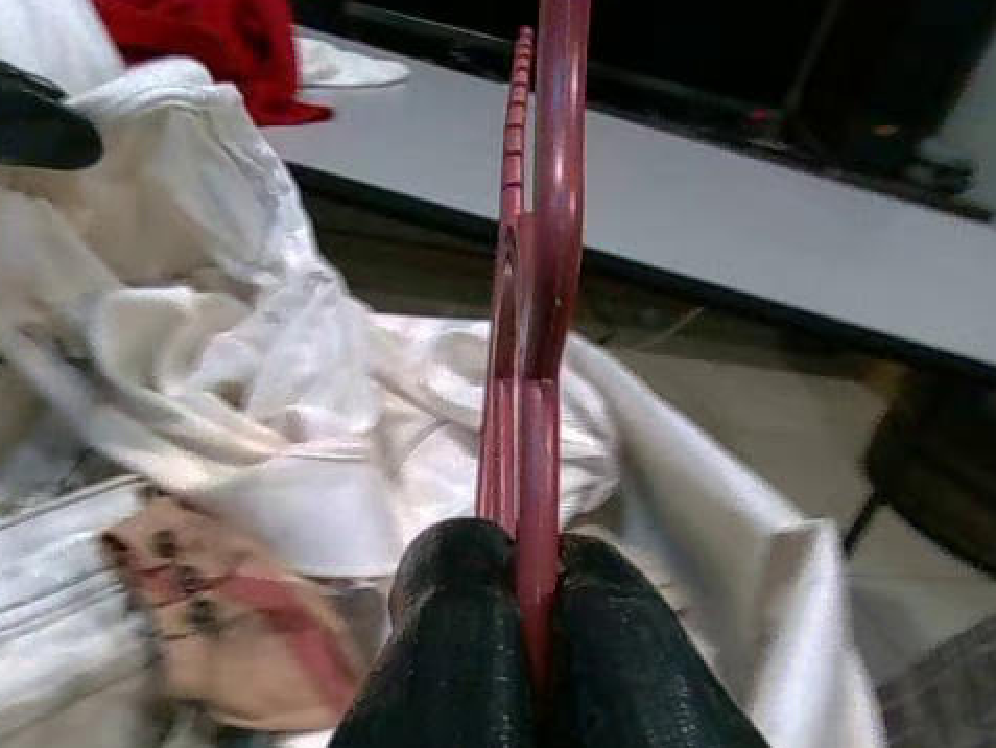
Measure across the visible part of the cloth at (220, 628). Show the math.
True size ≈ 5.6 cm
Edge pixels: (170, 694), (273, 560)
Size in pixels = sqrt((273 - 170)^2 + (694 - 560)^2) = 169 px
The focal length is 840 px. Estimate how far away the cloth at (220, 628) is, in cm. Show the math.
Distance = focal length * true size / size in pixels = 840 * 5.6 / 169 = 27.8 cm
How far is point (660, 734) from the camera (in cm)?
6.2
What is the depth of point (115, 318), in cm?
33.7
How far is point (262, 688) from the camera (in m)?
0.284
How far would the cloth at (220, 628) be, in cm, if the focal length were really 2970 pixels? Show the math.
Distance = focal length * true size / size in pixels = 2970 * 5.6 / 169 = 98.4 cm
